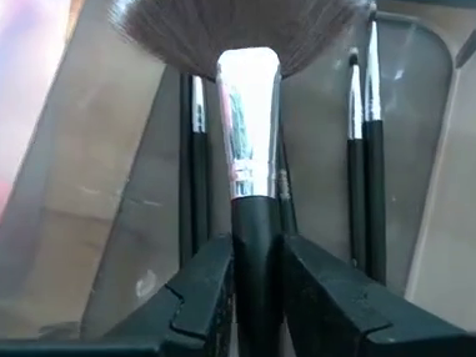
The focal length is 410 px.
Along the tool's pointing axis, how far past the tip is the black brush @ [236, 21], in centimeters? Around 3.6 centimeters forward.
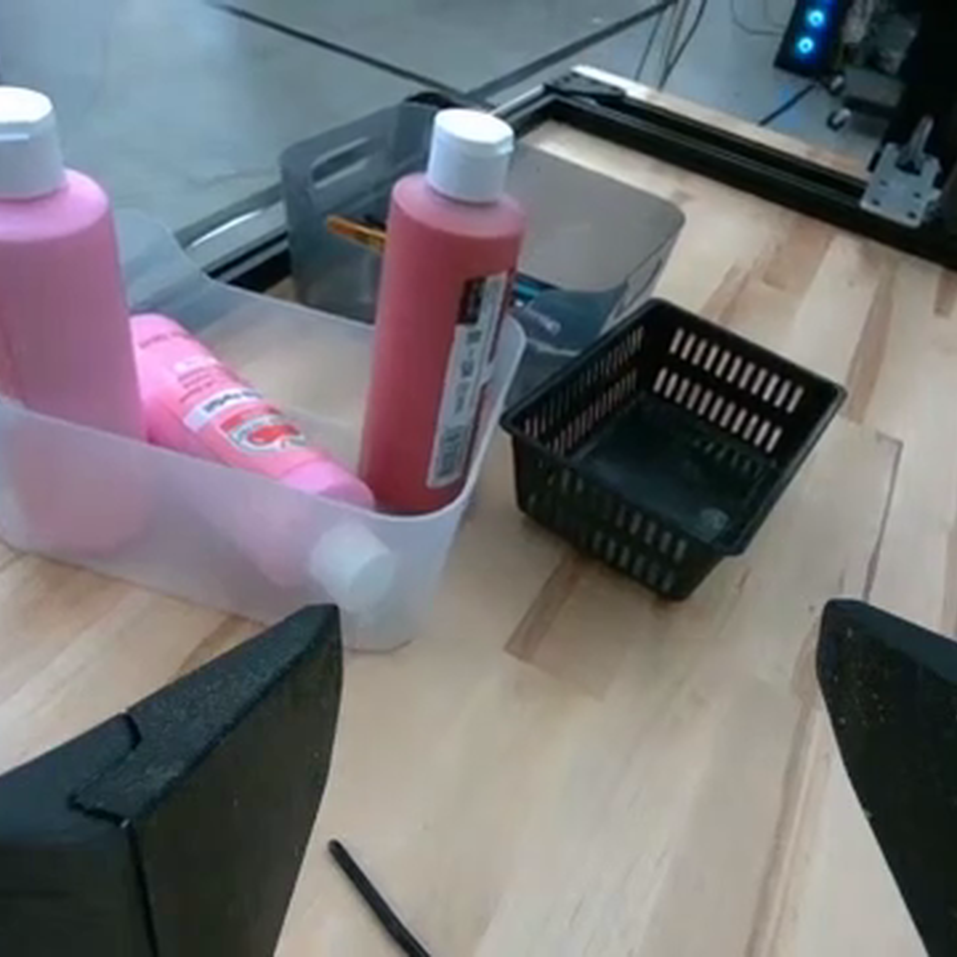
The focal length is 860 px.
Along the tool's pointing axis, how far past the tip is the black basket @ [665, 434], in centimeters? Around 33.5 centimeters forward.
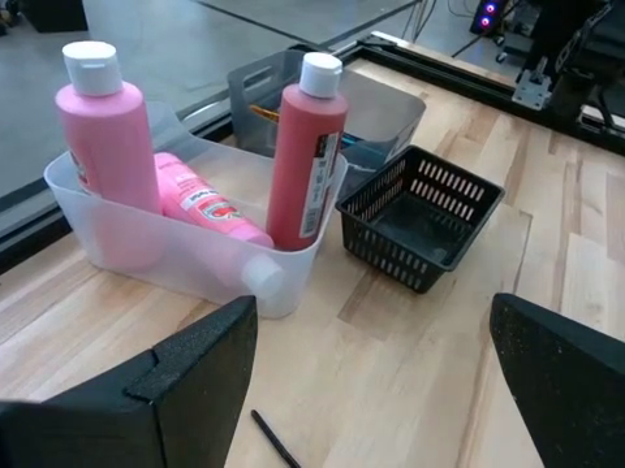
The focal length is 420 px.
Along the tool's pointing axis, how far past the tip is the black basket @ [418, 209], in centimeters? Around 33.8 centimeters forward.
